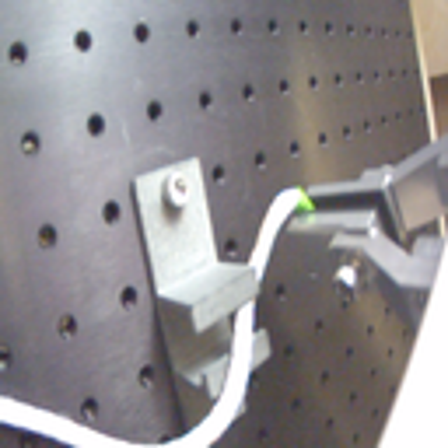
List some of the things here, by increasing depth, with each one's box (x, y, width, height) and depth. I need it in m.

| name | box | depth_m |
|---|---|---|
| metal bracket | [133, 158, 137, 269] | 0.123 |
| silver screw | [164, 172, 25, 38] | 0.138 |

